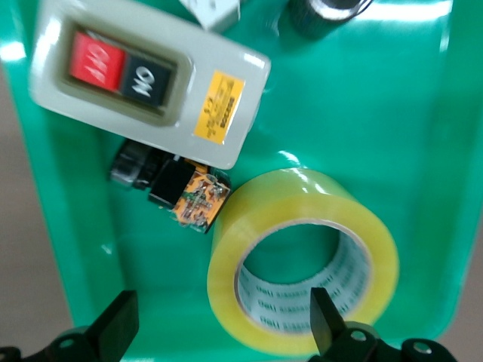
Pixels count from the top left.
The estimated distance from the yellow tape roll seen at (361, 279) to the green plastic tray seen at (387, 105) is 11 centimeters.
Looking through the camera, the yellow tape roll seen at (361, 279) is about 18 centimeters away.
